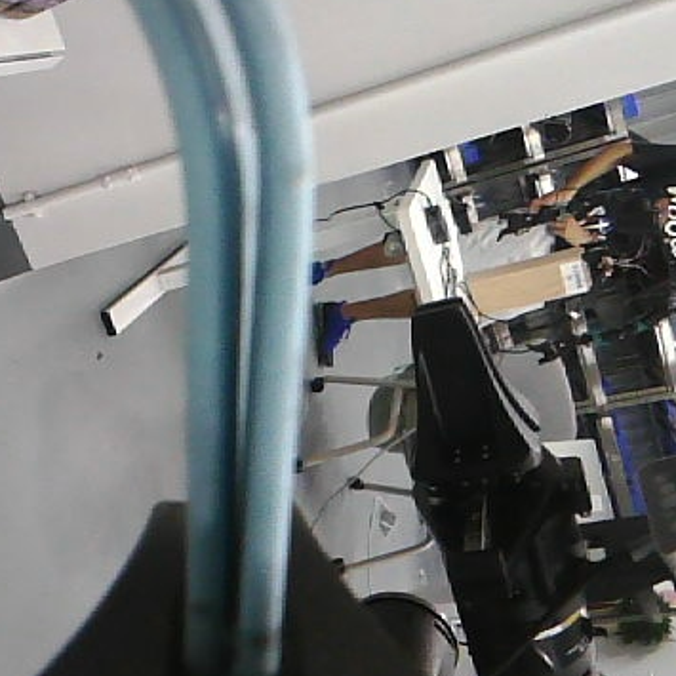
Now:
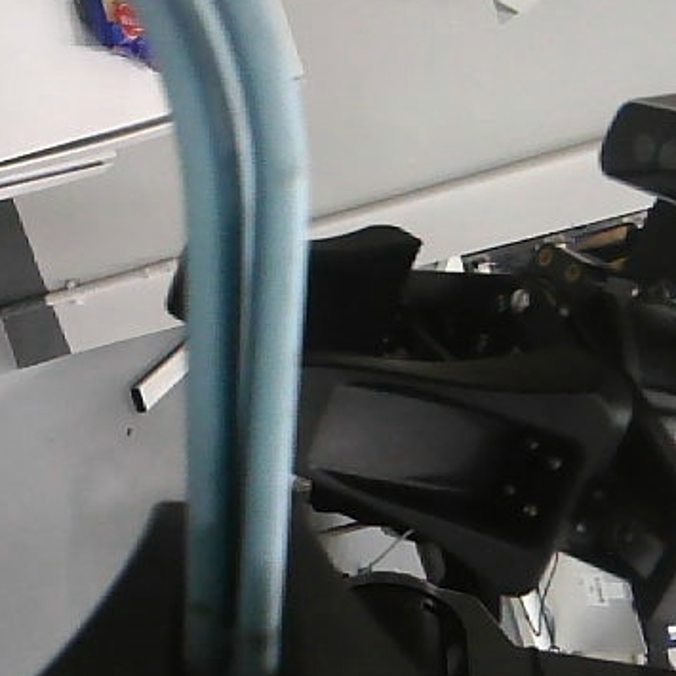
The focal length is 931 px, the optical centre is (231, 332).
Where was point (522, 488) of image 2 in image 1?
moved
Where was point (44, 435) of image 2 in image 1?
[8, 356]
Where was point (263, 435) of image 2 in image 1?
moved
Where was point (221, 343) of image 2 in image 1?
moved
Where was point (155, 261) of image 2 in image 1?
[115, 169]
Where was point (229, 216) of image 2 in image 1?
moved
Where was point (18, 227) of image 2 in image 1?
out of view
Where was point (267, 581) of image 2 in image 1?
moved
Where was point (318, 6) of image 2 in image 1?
out of view
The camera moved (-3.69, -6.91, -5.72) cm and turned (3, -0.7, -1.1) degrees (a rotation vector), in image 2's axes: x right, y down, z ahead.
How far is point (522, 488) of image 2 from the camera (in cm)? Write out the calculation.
Match in image 1: it moved, so can't triangulate
Depth ~ 21.8 cm
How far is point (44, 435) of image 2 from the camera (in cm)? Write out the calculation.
Match in image 1: (8, 356)
Lens distortion: small
Without the rotation = (8, 356) rotated by (-3, 0.7, 1.1) degrees = (19, 401)
Shift in y = 401 - 435 = -34 px
Pixels from centre = 401 - 332 = 69 px
Depth = (focal length * move down - pixels from centre * move ahead) / shift = (931 * (-6.91) - 69 * (-5.72)) / (-34) = (-6433.21 - (-394.68)) / (-34) = -6038.53 / (-34) = 177.6 cm
